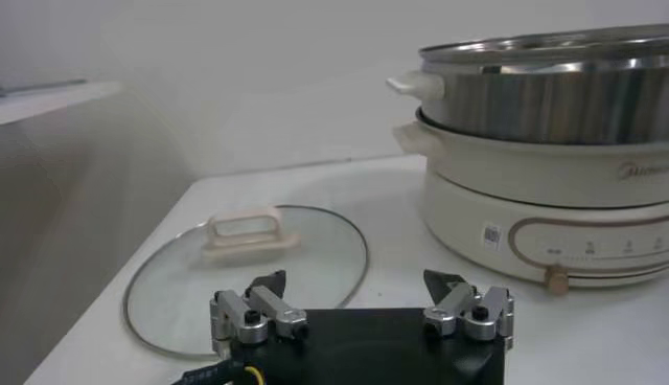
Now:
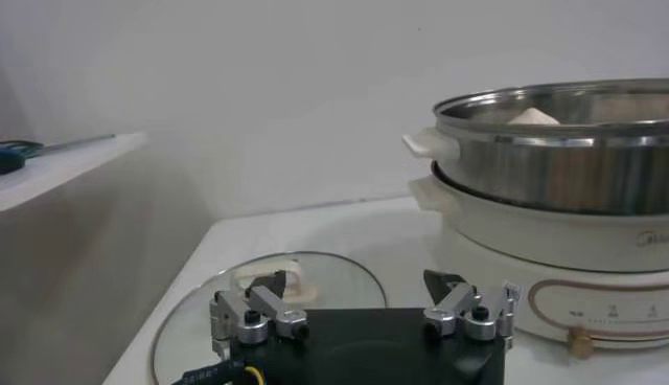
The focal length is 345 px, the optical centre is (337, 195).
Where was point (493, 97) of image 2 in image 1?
[482, 47]
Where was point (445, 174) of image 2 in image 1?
[431, 118]
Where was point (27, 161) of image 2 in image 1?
out of view
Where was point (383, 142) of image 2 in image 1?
[369, 100]
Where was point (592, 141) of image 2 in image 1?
[580, 66]
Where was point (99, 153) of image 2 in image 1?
[67, 94]
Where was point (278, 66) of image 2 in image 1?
[261, 14]
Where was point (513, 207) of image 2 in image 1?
[497, 142]
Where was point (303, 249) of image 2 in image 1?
[286, 203]
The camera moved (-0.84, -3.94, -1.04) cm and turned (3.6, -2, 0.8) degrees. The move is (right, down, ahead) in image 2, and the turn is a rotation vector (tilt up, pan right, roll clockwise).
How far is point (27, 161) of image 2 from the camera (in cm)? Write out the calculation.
Match in image 1: out of view, so can't triangulate
Estimated depth ~ 45.4 cm
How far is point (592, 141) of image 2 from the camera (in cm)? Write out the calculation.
Match in image 1: (580, 66)
Lens distortion: small
Without the rotation = (580, 66) rotated by (-3.6, 2, -0.8) degrees = (591, 84)
Disparity in y = 84 - 141 = -57 px
Pixels from centre = 84 - 195 = -111 px
Depth = (focal length * move down - pixels from centre * move ahead) / disparity = (345 * (-3.94) - (-111) * (-1.04)) / (-57) = (-1359.3 - 115.44) / (-57) = -1474.74 / (-57) = 25.9 cm
